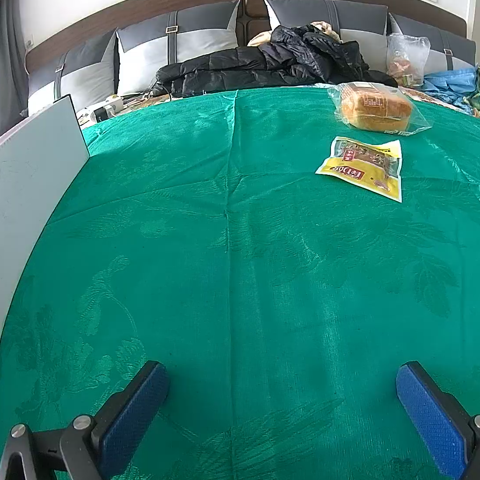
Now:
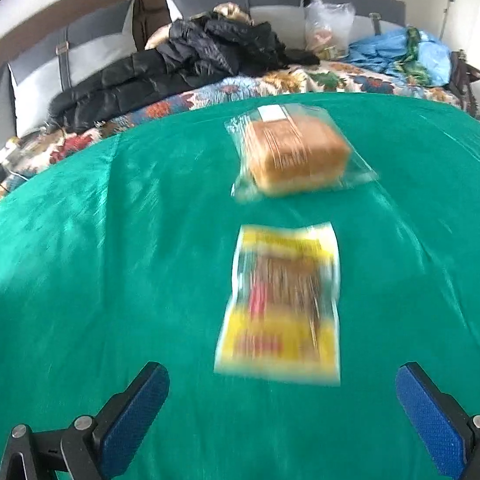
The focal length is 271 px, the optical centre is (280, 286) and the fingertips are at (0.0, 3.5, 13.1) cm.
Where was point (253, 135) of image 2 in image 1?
[349, 89]
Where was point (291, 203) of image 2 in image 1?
[372, 134]
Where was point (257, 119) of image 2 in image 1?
[352, 85]
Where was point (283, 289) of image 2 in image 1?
[366, 155]
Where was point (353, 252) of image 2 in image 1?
[411, 160]
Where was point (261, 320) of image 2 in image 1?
[350, 161]
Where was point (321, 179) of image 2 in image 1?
[393, 122]
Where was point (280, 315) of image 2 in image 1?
[363, 162]
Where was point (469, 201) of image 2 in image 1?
out of view
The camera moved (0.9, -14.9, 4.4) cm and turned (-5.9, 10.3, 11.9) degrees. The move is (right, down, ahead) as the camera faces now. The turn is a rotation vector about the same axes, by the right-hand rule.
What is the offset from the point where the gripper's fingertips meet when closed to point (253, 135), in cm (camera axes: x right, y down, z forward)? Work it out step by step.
In image 1: (349, 89)
Lens distortion: too large to triangulate
Depth by eye ≈ 18.5 cm
Right of the camera ≈ -2.1 cm
Down from the camera ≈ -11.6 cm
From the fingertips = (right, down, depth) - fingertips = (-2.1, -11.6, 18.5) - (0.0, 3.5, 13.1) = (-2.1, -15.1, 5.4) cm
Is that point where the fingertips would close? no
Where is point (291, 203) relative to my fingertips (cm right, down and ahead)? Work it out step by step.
In image 1: (372, 134)
Lens distortion: too large to triangulate
Depth by eye ≈ 21.2 cm
Right of the camera ≈ 0.9 cm
Down from the camera ≈ -6.7 cm
From the fingertips = (right, down, depth) - fingertips = (0.9, -6.7, 21.2) - (0.0, 3.5, 13.1) = (0.9, -10.2, 8.1) cm
Is that point where the fingertips would close? no
